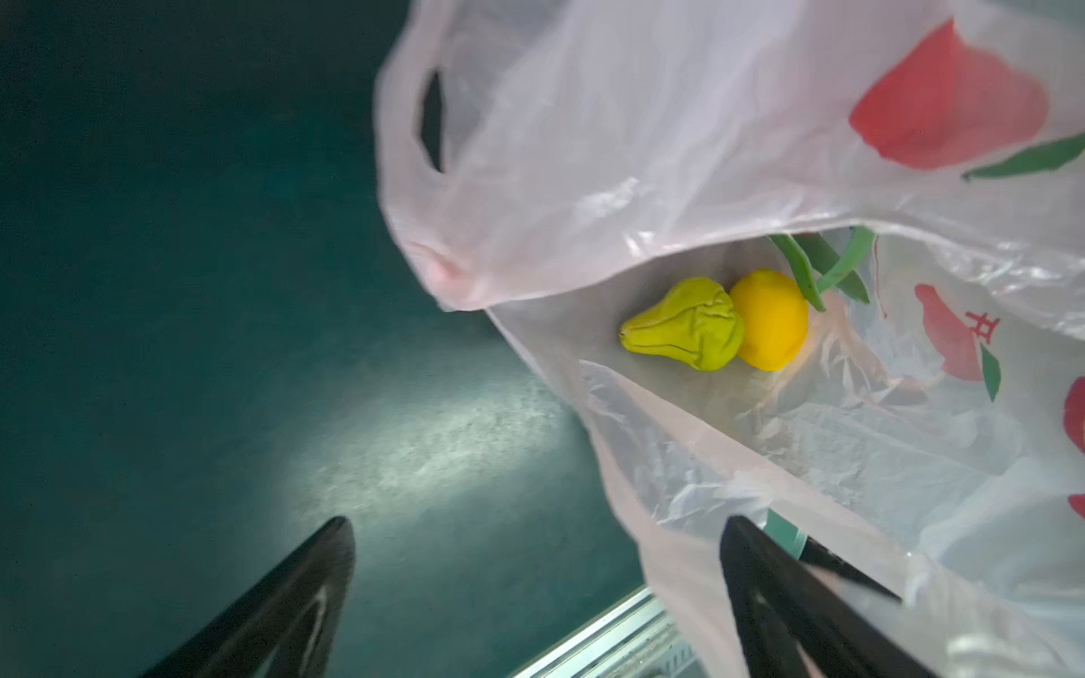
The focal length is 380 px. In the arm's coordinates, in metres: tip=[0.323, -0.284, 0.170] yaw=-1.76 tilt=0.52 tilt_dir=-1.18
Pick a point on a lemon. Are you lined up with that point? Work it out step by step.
Lemon: at (770, 304)
Spot straight below the gripper: (421, 369)
Offset right in the image ~ 0.257 m
Offset up in the image ~ 0.030 m
Image right, in the arm's axes = (cos(yaw), sin(yaw)) = (cos(-1.76), sin(-1.76)) = (-0.188, -0.982)
Image up, in the arm's axes = (-sin(yaw), cos(yaw)) = (0.982, -0.188)
Move = offset right * image right + offset up * image up = 0.257 * (-0.188, -0.982) + 0.030 * (0.982, -0.188) = (-0.019, -0.258) m
Goal = tip + move = (0.323, -0.284) + (-0.019, -0.258) = (0.304, -0.542) m
Length of the move = sqrt((-0.019)**2 + (-0.258)**2) = 0.259 m
Lined up (within 0.02 m)? 0.259 >= 0.02, so no
